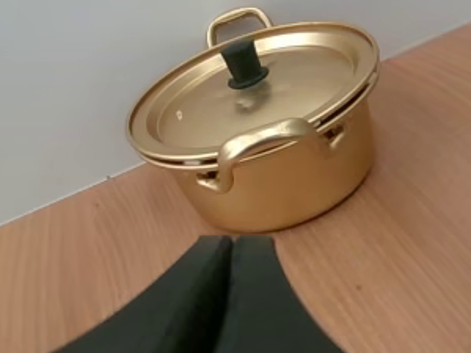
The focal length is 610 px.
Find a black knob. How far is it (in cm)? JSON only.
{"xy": [239, 54], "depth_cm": 37.8}
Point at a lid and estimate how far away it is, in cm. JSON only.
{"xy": [275, 74], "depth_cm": 39.1}
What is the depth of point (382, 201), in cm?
37.1
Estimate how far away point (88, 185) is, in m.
0.496
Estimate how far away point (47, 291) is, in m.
0.389
